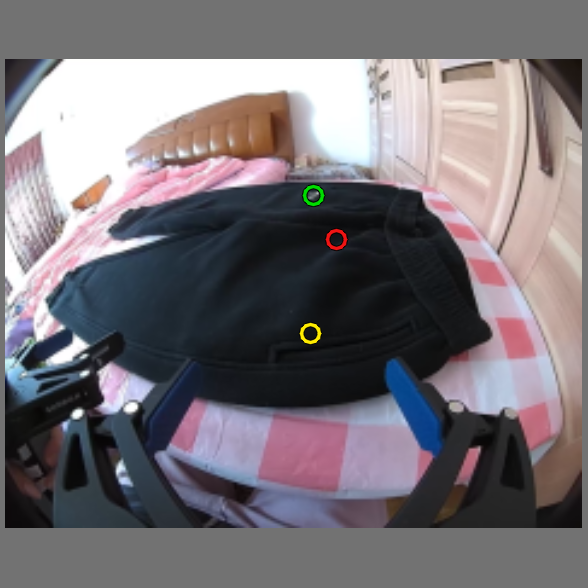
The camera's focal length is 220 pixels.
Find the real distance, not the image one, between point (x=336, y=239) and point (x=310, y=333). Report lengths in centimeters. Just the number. 13.5
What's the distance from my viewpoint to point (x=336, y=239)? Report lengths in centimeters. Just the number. 25.8
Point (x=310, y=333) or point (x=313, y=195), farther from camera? point (x=313, y=195)
